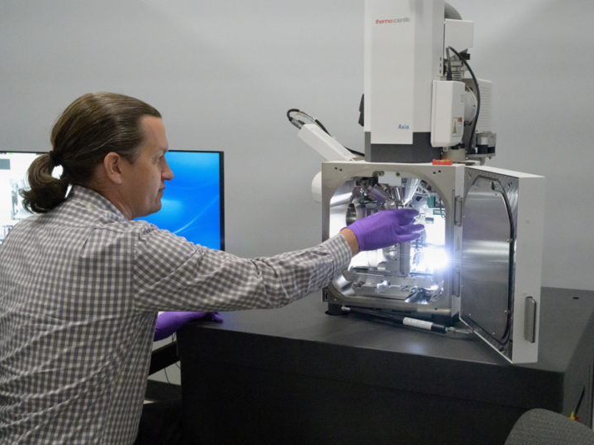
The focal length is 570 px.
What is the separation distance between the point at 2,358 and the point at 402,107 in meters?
0.95

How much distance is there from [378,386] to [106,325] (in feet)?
1.81

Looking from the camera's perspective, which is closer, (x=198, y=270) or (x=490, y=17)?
(x=198, y=270)

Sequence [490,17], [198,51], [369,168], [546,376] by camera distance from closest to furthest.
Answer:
1. [546,376]
2. [369,168]
3. [490,17]
4. [198,51]

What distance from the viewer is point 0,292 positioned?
1.13 metres

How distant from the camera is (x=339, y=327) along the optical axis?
4.25 feet

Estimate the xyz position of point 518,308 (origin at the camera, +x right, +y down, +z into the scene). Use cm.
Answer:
(39, 15, 101)

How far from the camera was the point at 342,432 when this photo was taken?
124 cm

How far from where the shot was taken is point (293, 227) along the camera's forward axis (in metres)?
2.13

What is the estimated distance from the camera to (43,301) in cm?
103

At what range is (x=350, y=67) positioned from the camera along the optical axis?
196cm

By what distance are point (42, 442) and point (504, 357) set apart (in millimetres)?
850

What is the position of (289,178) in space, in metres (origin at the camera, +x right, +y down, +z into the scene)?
(-0.03, -0.16, 2.11)

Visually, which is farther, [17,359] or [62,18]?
[62,18]

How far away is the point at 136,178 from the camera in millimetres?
1164

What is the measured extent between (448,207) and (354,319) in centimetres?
35

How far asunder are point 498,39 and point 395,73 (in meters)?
0.74

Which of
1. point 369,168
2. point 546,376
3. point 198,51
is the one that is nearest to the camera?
point 546,376

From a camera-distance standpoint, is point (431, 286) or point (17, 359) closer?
point (17, 359)

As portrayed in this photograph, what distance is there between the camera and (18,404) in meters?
1.02

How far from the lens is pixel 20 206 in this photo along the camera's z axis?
2062 mm

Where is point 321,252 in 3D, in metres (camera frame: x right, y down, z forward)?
(0.05, 0.06, 1.16)

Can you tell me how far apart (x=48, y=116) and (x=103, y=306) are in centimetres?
169
